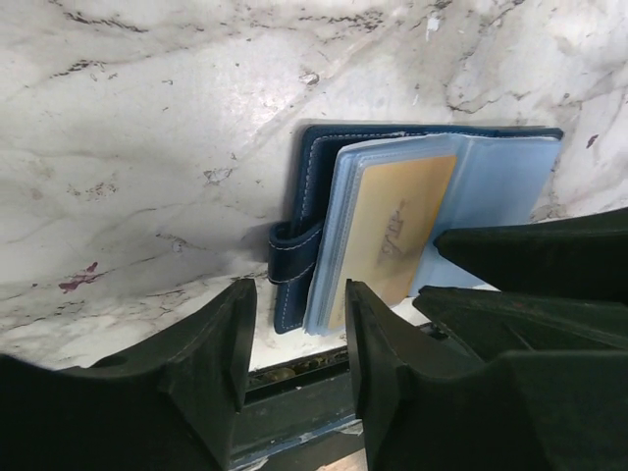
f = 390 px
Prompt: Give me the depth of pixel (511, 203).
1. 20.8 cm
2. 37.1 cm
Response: 1

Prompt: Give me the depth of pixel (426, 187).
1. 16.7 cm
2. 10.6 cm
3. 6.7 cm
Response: 1

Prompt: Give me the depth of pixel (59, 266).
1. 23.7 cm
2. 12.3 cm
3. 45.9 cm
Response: 2

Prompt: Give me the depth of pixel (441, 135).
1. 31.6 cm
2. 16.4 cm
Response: 2

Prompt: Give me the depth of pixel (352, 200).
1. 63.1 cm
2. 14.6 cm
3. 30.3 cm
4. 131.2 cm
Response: 2

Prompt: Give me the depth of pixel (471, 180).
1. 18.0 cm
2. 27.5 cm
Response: 1

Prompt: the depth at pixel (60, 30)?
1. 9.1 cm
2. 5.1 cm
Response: 1

